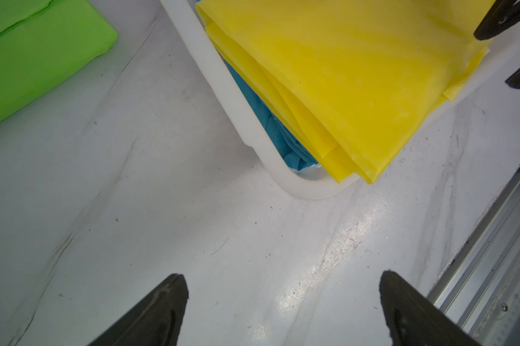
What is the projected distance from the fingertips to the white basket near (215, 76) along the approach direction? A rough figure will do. 9 centimeters
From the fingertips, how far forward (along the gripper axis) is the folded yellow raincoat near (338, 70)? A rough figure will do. 10 centimeters
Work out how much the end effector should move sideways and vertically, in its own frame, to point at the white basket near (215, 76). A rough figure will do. 4 centimeters to the left; 7 centimeters up
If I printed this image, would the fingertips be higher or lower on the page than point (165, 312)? higher
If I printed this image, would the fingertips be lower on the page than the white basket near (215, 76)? yes
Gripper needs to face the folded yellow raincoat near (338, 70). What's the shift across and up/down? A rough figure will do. 5 centimeters to the right; 8 centimeters up
